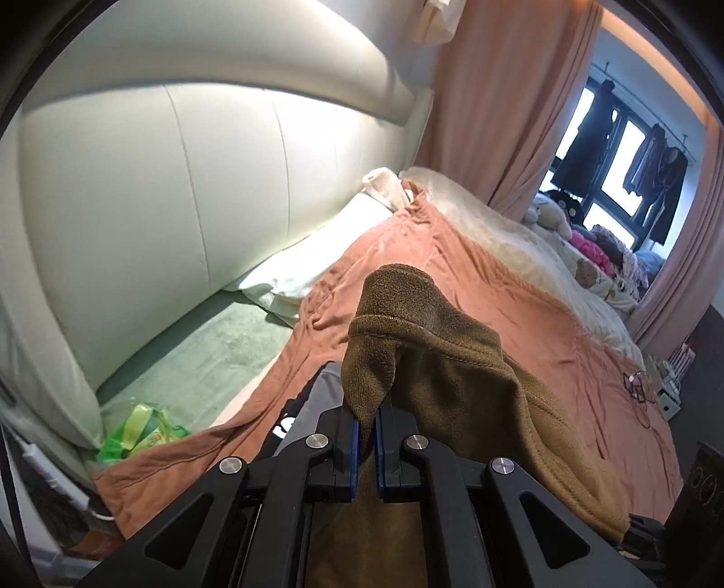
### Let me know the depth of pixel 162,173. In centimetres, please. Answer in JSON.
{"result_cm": 23}

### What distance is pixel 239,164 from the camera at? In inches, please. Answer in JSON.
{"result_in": 13}

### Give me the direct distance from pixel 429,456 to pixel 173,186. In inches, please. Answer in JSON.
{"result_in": 14}

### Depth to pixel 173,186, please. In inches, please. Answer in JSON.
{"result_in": 10}

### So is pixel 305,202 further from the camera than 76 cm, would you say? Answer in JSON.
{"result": false}

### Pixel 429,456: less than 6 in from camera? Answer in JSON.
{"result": true}

